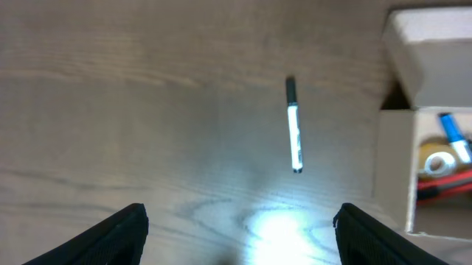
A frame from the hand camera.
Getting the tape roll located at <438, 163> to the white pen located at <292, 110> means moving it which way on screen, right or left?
Left
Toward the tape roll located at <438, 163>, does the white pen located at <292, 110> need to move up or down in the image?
Down
